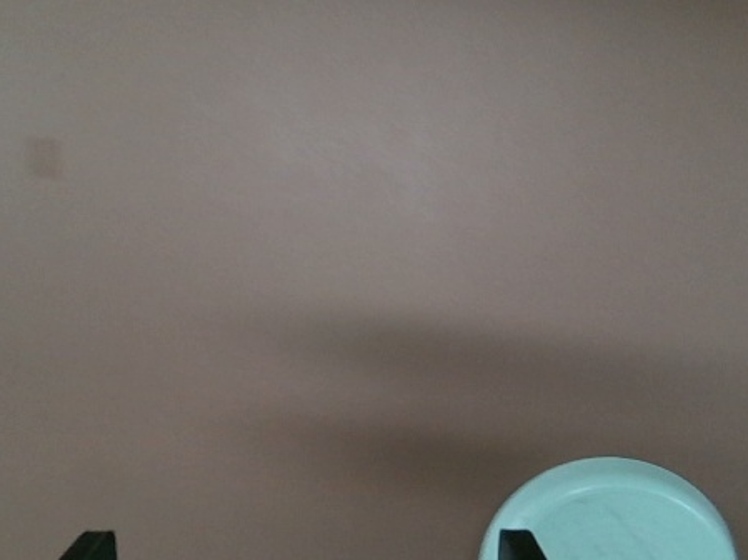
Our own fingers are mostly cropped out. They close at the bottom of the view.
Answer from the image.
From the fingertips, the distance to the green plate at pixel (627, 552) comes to 13.6 inches.
